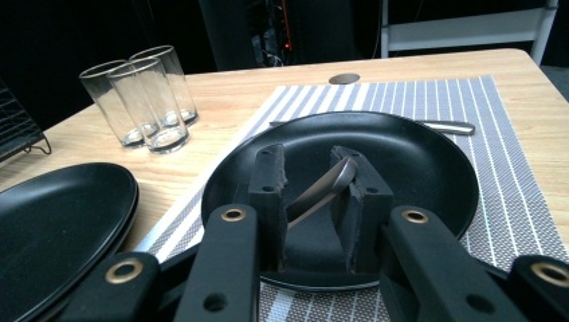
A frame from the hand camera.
Operator: At what distance from the camera does point (506, 254) appear? Reply in plain English.
Robot: The depth is 7.1 inches.
Operator: Hey, which is nearer the camera, point (316, 87) or point (183, 30)? Reply in plain English.
Robot: It's point (316, 87).
Operator: Find the distance between point (278, 77) and the camera. Reply in plain English.
Robot: Roughly 21.3 inches.
